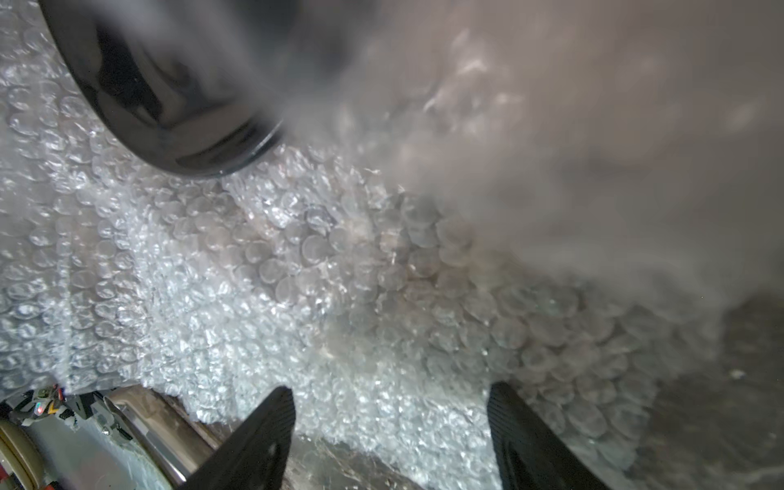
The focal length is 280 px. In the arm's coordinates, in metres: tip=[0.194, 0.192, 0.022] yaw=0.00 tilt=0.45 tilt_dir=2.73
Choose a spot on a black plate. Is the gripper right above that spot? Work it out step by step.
Black plate: at (143, 113)
Going straight down, the gripper lands at: (408, 368)
Offset right in the picture ≈ -0.104 m
Offset up in the picture ≈ 0.090 m
Picture right, in the arm's axes = (cos(yaw), sin(yaw)) = (cos(0.00), sin(0.00)) = (1.000, 0.000)
Picture up, in the arm's axes = (-sin(yaw), cos(yaw)) = (0.000, 1.000)
Move = offset right · picture right + offset up · picture up = -0.104 · (1.000, 0.000) + 0.090 · (0.000, 1.000) = (-0.104, 0.090) m
Target = tip + move = (0.194, 0.192) + (-0.104, 0.090) = (0.090, 0.282) m
Distance to move = √((-0.104)² + 0.090²) = 0.138 m
Lined up (within 0.02 m)? 0.138 ≥ 0.02, so no
